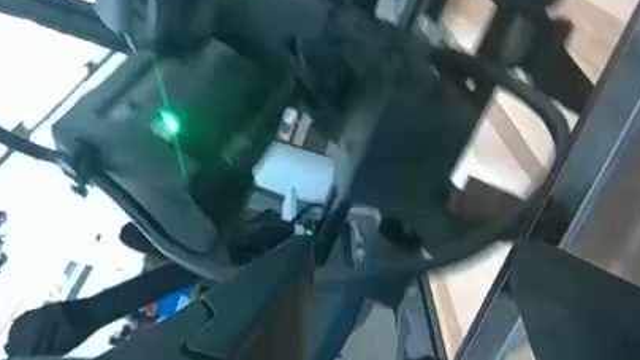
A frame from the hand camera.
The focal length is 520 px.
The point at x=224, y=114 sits 18.2 centimeters from the camera.
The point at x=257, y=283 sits 8.3 centimeters from the camera.
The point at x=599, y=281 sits 7.8 centimeters from the camera.
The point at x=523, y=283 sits 9.9 centimeters from the camera.
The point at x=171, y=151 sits 17.5 centimeters from the camera.
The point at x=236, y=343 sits 6.5 centimeters from the camera.
